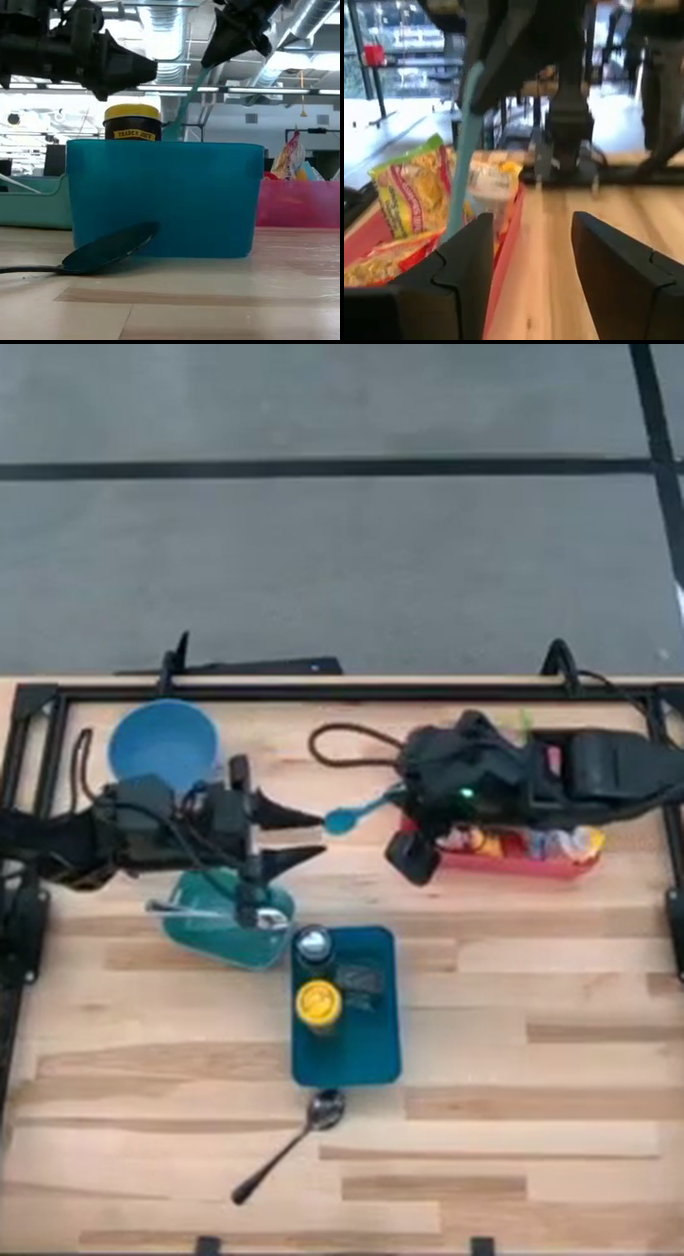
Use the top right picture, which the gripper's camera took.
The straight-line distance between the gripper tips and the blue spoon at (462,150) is 7.3 cm.
